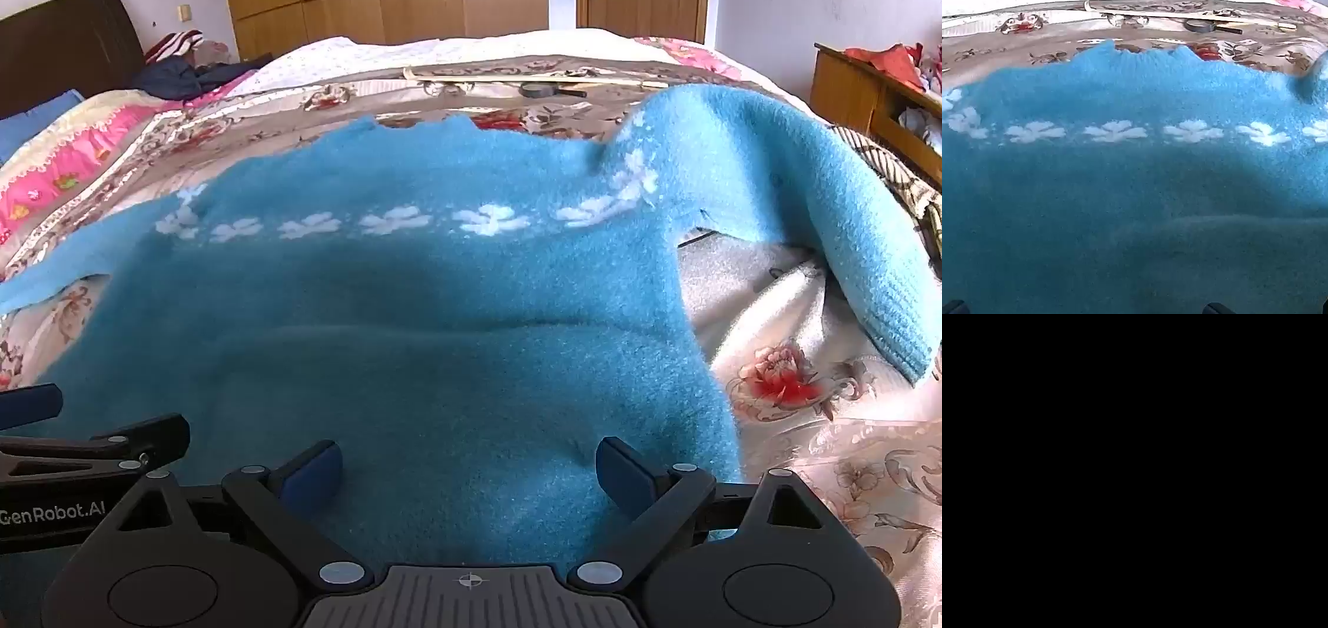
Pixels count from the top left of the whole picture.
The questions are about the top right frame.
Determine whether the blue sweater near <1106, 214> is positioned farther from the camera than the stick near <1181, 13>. no
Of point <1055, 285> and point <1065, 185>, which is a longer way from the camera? point <1065, 185>
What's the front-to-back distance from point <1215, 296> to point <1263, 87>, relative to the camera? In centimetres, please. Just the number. 24.8
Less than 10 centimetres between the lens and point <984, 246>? no
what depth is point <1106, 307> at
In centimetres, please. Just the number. 18.4
